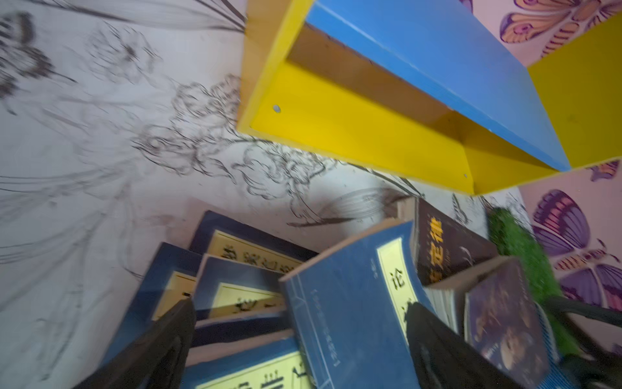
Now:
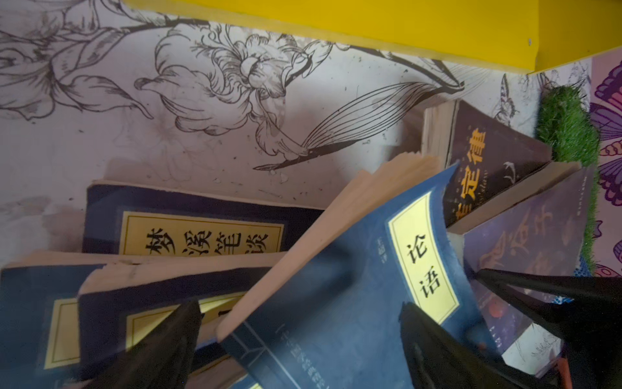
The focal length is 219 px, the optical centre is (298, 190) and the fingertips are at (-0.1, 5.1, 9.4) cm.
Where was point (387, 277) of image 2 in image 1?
[379, 290]
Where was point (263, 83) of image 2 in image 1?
[297, 175]
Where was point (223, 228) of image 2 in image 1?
[267, 255]
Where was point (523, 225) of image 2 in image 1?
[492, 297]
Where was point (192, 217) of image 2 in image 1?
[252, 243]
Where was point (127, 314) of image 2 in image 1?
[221, 281]
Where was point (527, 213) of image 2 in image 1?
[493, 288]
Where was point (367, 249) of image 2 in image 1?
[364, 266]
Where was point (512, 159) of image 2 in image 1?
[466, 246]
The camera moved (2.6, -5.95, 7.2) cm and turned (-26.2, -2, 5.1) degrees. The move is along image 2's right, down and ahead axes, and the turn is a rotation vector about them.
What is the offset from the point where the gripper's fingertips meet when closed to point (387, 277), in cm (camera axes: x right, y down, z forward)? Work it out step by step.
Same point in image 1: (379, 290)
Lens distortion: small
Corrected for the turn = (379, 290) rotated by (26.2, 2, -5.1) degrees = (384, 177)
Disparity in y = 177 - 277 = -100 px
Pixels from centre = 177 - 190 = -13 px
Depth = (focal length * move down - pixels from centre * move ahead) / disparity = (219 * (-5.95) - (-13) * 7.2) / (-100) = (-1303.05 - (-93.6)) / (-100) = -1209.45 / (-100) = 12.1 cm
Right of the camera: about 5.0 cm
Down from the camera: about 4.5 cm
From the fingertips = (right, down, depth) - fingertips = (5.0, 4.5, 12.1) - (-0.1, 5.1, 9.4) = (5.1, -0.6, 2.7) cm
Would the fingertips close on that exact spot? no
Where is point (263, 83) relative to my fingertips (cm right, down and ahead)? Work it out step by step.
Same point in image 1: (297, 175)
Lens distortion: small
Corrected for the turn = (297, 175) rotated by (26.2, 2, -5.1) degrees = (299, 63)
Disparity in x = 299 - 263 = 36 px
Pixels from centre = 299 - 298 = 1 px
Depth = (focal length * move right - pixels from centre * move ahead) / disparity = (219 * 2.6 - 1 * 7.2) / 36 = (569.4 - 7.2) / 36 = 562.2 / 36 = 15.6 cm
Right of the camera: about -2.5 cm
Down from the camera: about -7.1 cm
From the fingertips = (right, down, depth) - fingertips = (-2.5, -7.1, 15.6) - (-0.1, 5.1, 9.4) = (-2.4, -12.2, 6.2) cm
Would the fingertips close on that exact spot? no
